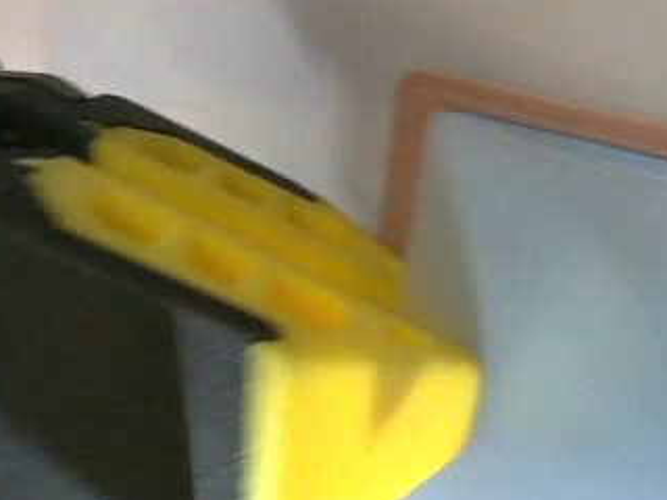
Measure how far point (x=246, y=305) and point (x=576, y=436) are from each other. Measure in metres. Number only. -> 0.052
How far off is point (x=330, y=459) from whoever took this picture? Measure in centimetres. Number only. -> 9.4
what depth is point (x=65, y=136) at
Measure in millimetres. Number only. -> 116
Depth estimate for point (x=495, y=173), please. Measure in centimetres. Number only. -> 12.2
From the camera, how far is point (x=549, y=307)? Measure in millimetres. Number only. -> 115
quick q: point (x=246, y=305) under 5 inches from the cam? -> Yes
